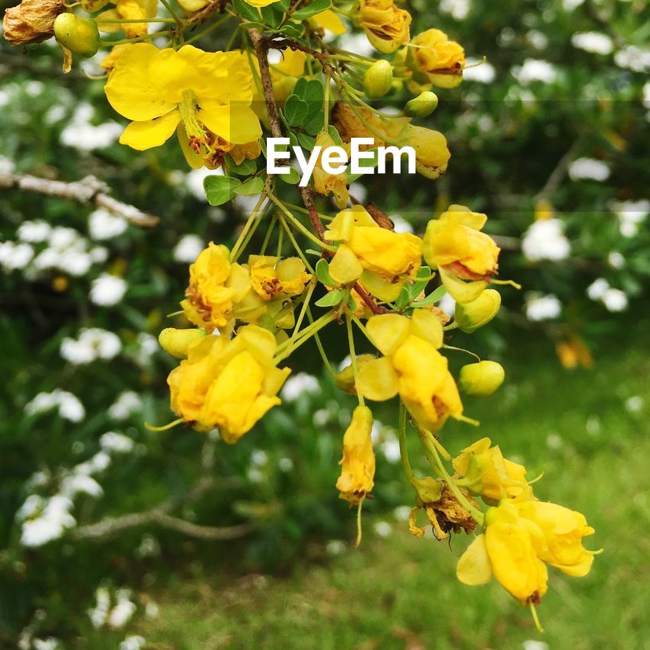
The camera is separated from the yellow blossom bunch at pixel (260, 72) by 26 centimetres.
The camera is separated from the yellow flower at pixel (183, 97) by 26 centimetres.
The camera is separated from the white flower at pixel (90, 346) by 86 centimetres.
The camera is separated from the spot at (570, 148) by 116 centimetres.
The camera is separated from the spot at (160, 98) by 27 centimetres.
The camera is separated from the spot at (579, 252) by 101 centimetres.
